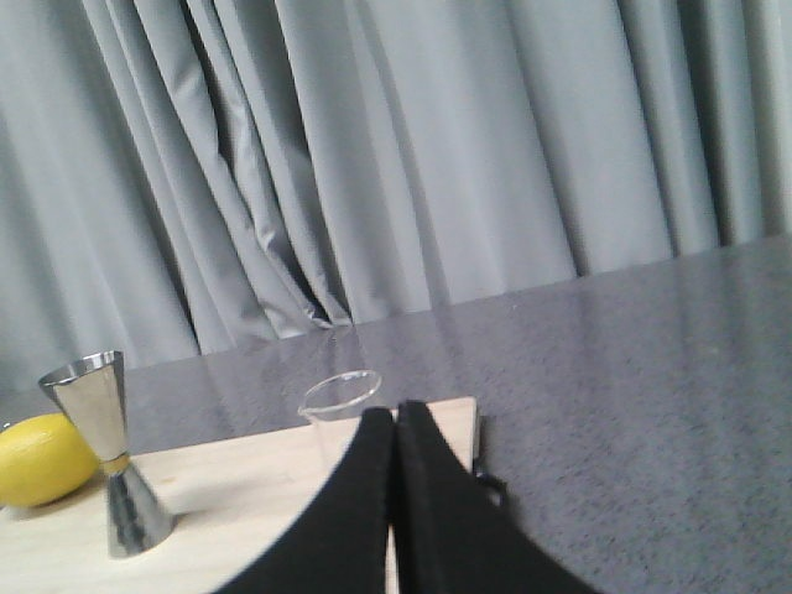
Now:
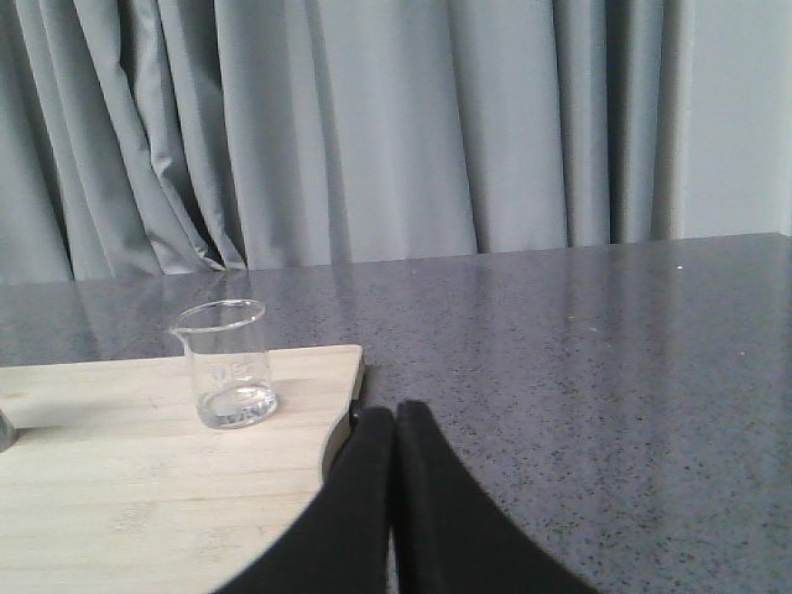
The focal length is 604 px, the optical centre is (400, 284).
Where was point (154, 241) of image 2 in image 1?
[267, 309]
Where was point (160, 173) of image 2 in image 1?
[265, 247]
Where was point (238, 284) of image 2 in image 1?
[346, 340]
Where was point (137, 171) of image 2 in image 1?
[246, 248]
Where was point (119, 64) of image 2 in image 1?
[219, 154]
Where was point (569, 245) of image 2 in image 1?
[676, 255]
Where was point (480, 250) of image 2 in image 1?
[580, 273]
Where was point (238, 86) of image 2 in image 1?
[323, 155]
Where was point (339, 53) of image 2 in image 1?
[412, 107]
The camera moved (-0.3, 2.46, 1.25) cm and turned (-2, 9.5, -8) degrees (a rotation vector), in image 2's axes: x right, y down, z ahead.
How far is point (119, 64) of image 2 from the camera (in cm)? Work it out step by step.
Match in image 1: (219, 154)
Lens distortion: small
With the camera's turn undone = (219, 154) rotated by (2, -9.5, 8) degrees = (125, 89)
Disparity in y = 89 - 64 = 25 px
Pixels from centre = 89 - 284 = -195 px
Depth = (focal length * move down - pixels from centre * move ahead) / disparity = (604 * 2.46 - (-195) * 1.25) / 25 = (1485.84 - (-243.75)) / 25 = 1729.59 / 25 = 69.2 cm
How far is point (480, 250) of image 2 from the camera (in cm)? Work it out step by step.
Match in image 1: (580, 273)
Lens distortion: small
With the camera's turn undone = (580, 273) rotated by (2, -9.5, 8) degrees = (477, 270)
Disparity in y = 270 - 250 = 20 px
Pixels from centre = 270 - 284 = -14 px
Depth = (focal length * move down - pixels from centre * move ahead) / disparity = (604 * 2.46 - (-14) * 1.25) / 20 = (1485.84 - (-17.5)) / 20 = 1503.34 / 20 = 75.2 cm
